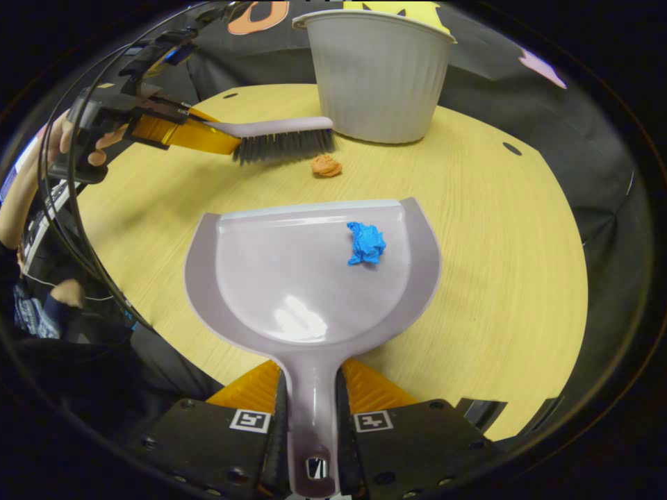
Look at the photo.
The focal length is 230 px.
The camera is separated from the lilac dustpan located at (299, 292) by 15.2 centimeters.
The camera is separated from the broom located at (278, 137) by 20.9 centimeters.
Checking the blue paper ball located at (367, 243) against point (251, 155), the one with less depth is the blue paper ball located at (367, 243).
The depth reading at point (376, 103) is 19.3 centimeters.
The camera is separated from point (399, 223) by 17.6 centimeters.
